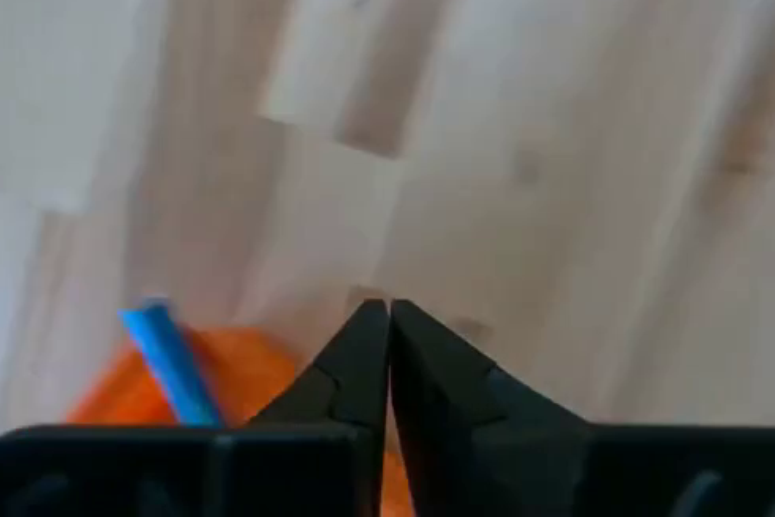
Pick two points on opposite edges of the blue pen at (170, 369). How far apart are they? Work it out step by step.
Actual span ≈ 1.3 cm
Edge pixels: (155, 378), (195, 356)
Span in pixels = √((195 - 155)² + (378 - 356)²) = 46 px
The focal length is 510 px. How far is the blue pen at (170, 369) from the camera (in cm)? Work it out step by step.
Depth = focal length × actual span / span in pixels = 510 × 1.3 / 46 = 14.4 cm
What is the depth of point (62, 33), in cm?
15.3
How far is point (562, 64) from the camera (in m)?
0.154
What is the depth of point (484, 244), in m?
0.160
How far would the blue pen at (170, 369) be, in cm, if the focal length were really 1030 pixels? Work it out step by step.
Depth = focal length × actual span / span in pixels = 1030 × 1.3 / 46 = 29.1 cm
